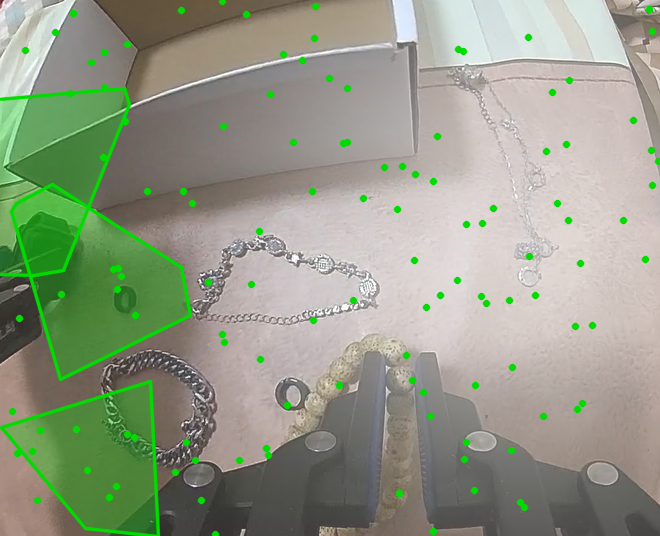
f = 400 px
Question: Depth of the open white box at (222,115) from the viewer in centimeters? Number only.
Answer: 12.7

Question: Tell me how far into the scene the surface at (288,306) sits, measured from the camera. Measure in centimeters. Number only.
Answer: 16.1

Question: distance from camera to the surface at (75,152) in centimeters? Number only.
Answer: 13.6

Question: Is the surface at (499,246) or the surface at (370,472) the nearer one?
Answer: surface at (370,472)

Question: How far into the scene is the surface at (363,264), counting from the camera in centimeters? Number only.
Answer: 15.7

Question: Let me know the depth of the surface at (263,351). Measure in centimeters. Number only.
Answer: 16.0

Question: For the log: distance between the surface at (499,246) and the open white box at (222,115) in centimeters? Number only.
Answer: 11.6

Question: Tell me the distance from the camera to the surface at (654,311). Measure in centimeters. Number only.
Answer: 12.5

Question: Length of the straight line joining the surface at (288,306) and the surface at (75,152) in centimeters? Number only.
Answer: 11.4

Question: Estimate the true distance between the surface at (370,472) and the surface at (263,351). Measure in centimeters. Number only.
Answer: 9.6

